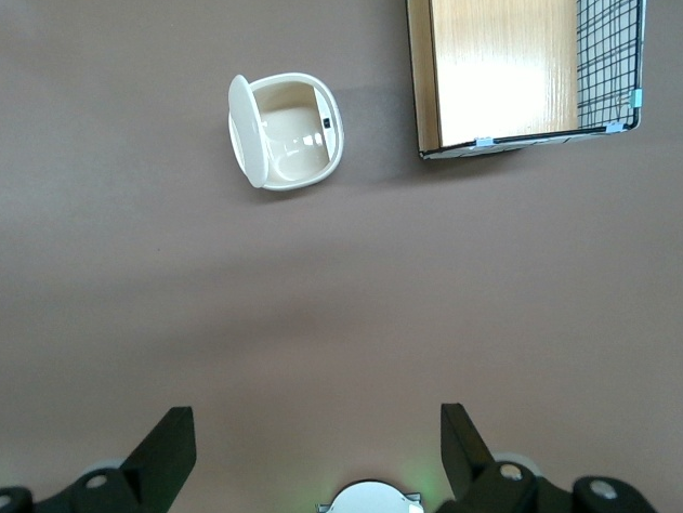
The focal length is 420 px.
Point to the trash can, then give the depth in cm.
(283,128), 62.1 cm
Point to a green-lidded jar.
I'd need a view that shows the green-lidded jar, and this one doesn't.
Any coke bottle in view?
no
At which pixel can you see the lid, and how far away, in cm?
(243,132), 47.8 cm
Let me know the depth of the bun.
I'd need a view that shows the bun, and this one doesn't.
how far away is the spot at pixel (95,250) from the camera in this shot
~66.6 cm
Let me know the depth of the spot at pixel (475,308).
~67.7 cm
